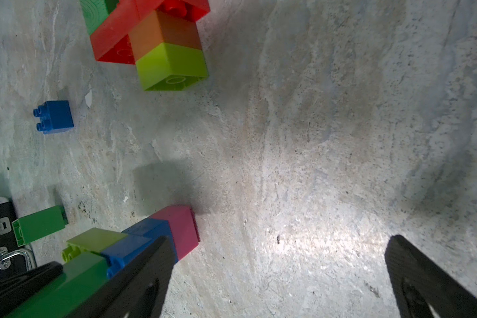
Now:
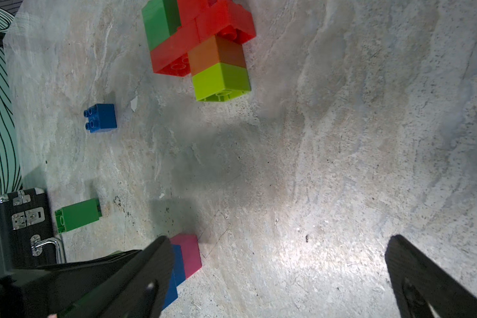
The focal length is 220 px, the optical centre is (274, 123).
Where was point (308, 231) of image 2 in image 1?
[279, 231]
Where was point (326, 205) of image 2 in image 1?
[297, 202]
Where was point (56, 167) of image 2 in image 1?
[18, 173]
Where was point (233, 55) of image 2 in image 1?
[183, 34]
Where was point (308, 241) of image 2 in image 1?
[279, 242]
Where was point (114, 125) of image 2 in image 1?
[71, 124]
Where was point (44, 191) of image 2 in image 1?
[8, 200]
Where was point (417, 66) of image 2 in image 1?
[391, 33]
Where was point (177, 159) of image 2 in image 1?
[138, 158]
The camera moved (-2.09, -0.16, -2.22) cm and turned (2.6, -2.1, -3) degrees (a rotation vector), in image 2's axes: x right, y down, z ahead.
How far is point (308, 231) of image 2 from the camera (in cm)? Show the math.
Same point in image 1: (279, 231)
Lens distortion: small, but non-square pixels can throw off triangulation
Depth ≈ 16.6 cm
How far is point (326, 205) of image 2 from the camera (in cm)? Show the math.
Same point in image 1: (297, 202)
Lens distortion: small, but non-square pixels can throw off triangulation
Depth ≈ 15.9 cm
